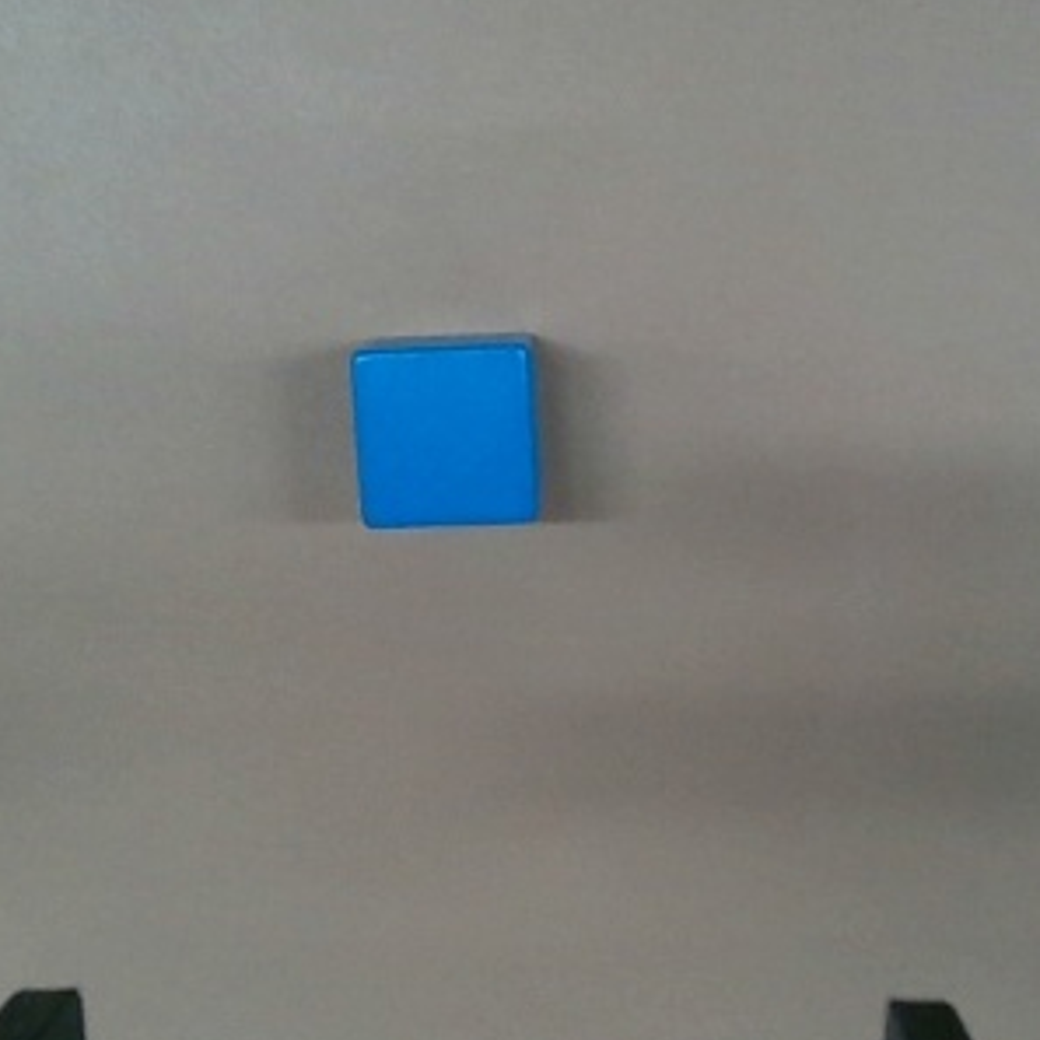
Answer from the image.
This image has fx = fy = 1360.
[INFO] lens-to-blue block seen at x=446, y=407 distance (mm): 371
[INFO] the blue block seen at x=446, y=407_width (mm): 48
